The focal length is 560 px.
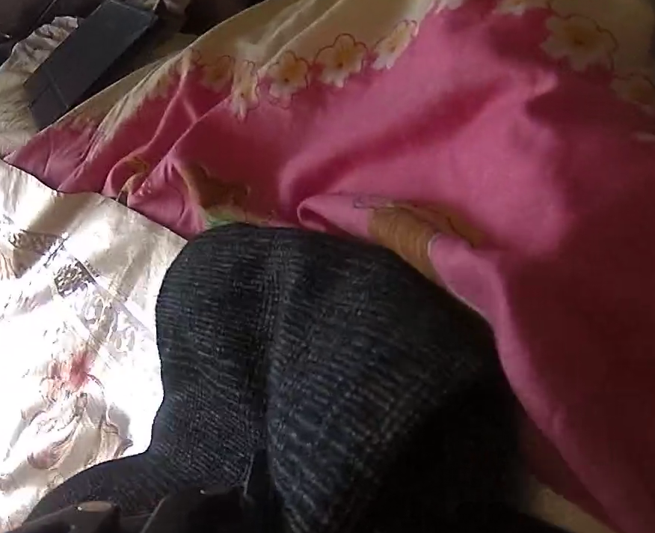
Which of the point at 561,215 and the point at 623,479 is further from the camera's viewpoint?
the point at 561,215

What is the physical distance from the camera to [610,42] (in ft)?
0.446

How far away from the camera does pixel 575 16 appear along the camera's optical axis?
0.462 feet

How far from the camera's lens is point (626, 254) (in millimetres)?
96

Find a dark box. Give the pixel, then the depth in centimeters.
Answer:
(88, 54), 53.0 centimeters

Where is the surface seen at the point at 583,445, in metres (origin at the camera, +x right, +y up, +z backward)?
(0.042, -0.027, -0.079)

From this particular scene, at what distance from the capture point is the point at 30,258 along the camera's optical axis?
44.8 centimetres

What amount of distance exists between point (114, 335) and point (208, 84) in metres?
0.149

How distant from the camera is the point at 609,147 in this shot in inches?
4.28

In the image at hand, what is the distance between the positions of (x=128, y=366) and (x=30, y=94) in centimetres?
48.0

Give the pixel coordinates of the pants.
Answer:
(312, 354)

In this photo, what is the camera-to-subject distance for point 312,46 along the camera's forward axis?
0.233 metres

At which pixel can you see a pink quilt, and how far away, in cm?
(590, 242), 9.8 cm

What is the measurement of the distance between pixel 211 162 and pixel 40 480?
0.607 feet

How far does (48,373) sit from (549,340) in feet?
0.976

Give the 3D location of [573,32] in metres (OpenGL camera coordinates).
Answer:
(0.070, 0.068, -0.138)

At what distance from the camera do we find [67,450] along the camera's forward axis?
25.0cm

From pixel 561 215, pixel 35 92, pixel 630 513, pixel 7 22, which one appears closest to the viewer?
pixel 630 513

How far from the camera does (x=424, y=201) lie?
151 mm

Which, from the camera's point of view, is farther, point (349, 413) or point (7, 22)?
point (7, 22)
